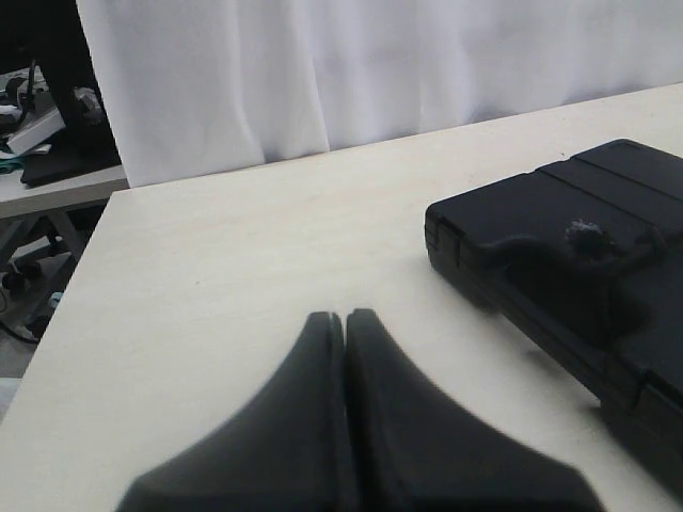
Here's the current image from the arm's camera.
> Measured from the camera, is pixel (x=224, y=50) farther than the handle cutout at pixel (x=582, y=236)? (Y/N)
Y
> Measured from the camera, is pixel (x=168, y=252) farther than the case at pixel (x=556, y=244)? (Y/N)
Y
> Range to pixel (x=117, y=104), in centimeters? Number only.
62.4
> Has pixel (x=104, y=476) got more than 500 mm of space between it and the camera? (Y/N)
N
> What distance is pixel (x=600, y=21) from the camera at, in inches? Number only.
26.1
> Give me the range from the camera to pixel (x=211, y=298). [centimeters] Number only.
46.0
